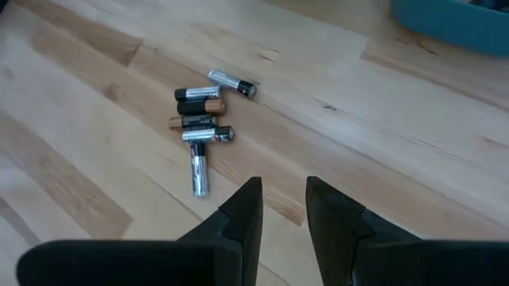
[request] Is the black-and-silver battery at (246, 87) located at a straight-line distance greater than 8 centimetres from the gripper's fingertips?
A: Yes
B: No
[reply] A: Yes
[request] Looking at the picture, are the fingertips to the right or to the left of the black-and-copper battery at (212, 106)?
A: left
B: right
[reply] B: right
